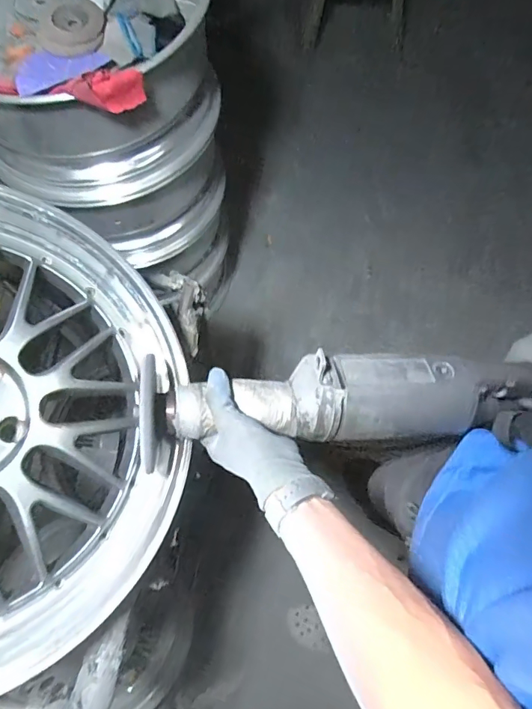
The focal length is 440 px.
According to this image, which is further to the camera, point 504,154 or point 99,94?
point 504,154

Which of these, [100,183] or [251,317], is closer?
[100,183]

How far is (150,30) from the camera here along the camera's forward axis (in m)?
0.68

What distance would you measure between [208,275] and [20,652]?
1002 mm

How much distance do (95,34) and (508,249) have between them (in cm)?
149.7

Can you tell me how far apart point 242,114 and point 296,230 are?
2.591ft

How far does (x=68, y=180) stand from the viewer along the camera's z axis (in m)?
0.78

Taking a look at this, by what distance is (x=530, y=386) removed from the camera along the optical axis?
529 mm

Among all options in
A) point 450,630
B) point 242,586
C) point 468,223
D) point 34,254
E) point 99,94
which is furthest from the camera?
point 468,223

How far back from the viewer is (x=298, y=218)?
146.7 centimetres

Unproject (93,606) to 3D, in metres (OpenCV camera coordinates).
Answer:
(-0.187, 0.270, 0.466)

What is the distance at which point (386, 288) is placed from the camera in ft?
4.84

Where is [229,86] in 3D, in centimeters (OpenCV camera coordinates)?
(-15.6, -110.0, 179.6)

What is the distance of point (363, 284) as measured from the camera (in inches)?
57.66

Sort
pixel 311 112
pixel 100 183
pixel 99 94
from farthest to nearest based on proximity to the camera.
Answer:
pixel 311 112
pixel 100 183
pixel 99 94

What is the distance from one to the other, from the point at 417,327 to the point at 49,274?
1.20 metres

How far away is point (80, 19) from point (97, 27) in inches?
1.00

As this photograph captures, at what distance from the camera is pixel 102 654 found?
48.4cm

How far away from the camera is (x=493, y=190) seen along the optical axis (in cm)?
161.4

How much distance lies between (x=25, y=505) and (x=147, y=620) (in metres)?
0.66

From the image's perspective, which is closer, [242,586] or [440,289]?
[242,586]

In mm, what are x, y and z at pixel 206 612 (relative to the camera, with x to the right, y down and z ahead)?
(-152, 644, 1109)

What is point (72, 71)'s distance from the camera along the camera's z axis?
62.3 cm
